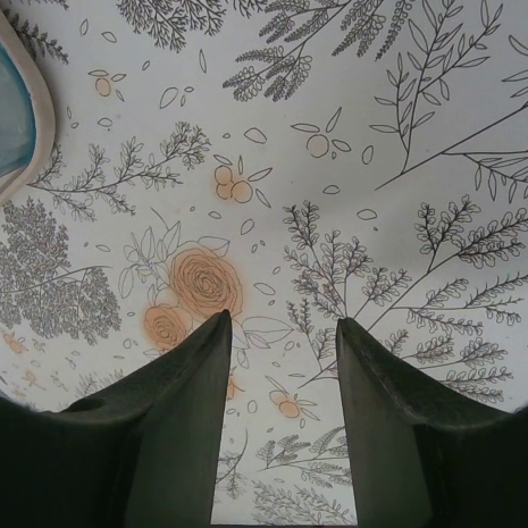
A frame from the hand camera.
Prompt: Which direction and how far sideways to align the fingertips with the tray at (x=43, y=123)?
Response: 4.0in to the left or so.

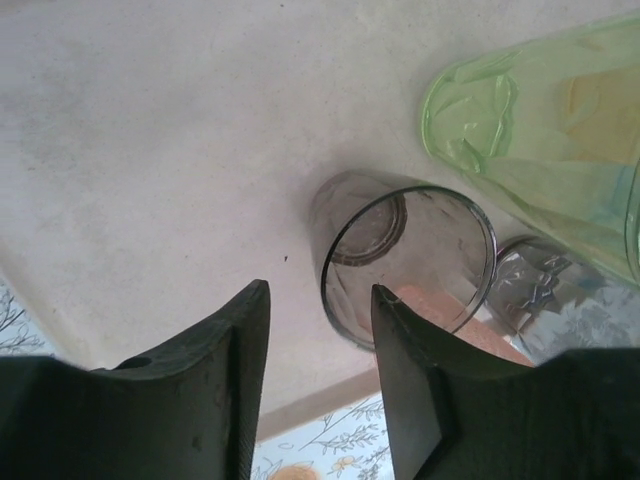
Prompt: Which direction and how far sideways to align the fingertips with the tray at (x=150, y=150)?
Response: 3.3in to the left or so.

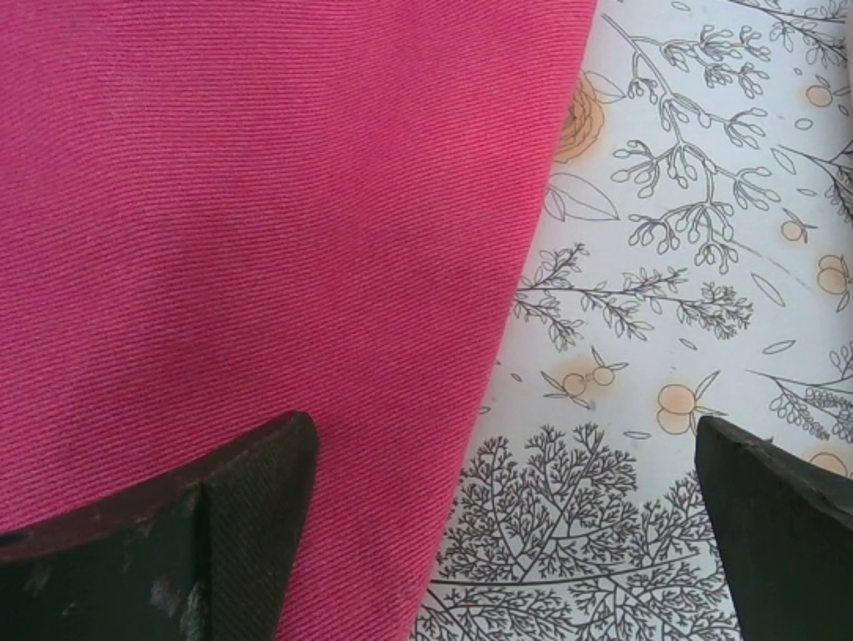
Prompt: Which direction and how far sideways to align the fingertips with the table cover at (x=675, y=303)?
Response: 2.1in to the right or so.

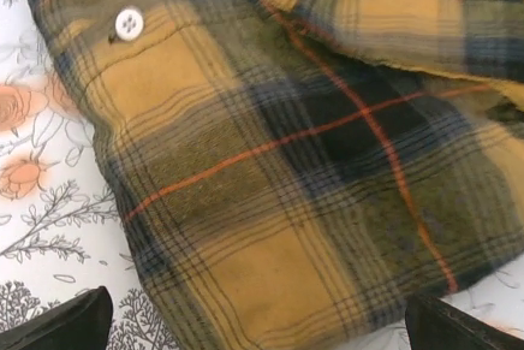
Prompt: Which direction and how far sideways to align the fingertips with the plaid cloth at (x=334, y=161)?
Response: 1.1in to the right or so.

